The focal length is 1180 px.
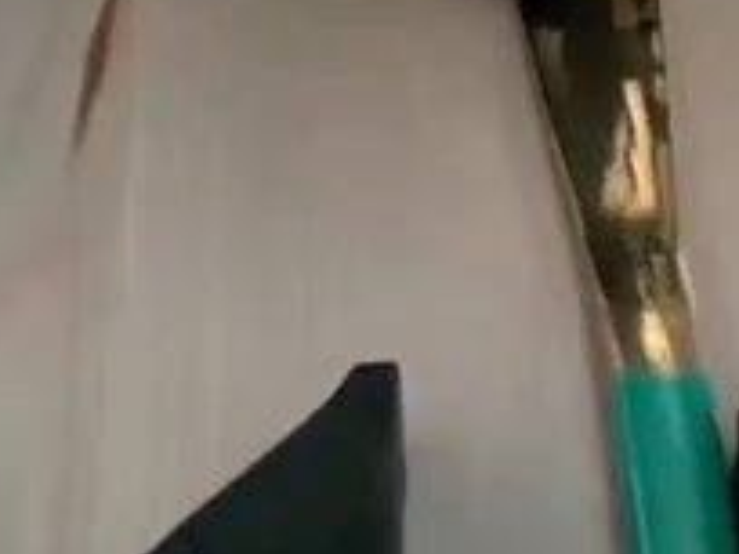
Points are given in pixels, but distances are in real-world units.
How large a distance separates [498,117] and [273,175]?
0.03 m

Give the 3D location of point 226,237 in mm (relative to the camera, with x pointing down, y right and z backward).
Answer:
(-4, -14, -123)

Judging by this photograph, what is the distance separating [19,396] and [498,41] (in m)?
0.07

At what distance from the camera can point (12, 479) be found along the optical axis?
0.11 m

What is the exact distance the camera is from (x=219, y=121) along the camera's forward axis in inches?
5.13

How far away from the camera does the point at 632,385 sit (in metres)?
0.11

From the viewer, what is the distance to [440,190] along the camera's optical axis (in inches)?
4.96

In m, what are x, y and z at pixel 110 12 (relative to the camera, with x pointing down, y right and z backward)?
(-0.031, -0.030, -0.138)

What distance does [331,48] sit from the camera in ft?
0.44

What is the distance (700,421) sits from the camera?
4.21 inches

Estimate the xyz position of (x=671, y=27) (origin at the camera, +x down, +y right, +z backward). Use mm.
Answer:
(-30, 36, -137)

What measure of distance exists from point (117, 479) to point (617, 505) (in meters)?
0.05

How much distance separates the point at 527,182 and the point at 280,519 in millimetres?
61

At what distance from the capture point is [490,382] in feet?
0.38

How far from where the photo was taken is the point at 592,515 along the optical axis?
108 millimetres

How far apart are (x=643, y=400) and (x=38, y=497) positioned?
0.06 metres

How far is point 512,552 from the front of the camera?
0.350 feet

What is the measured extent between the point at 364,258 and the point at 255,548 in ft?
0.17
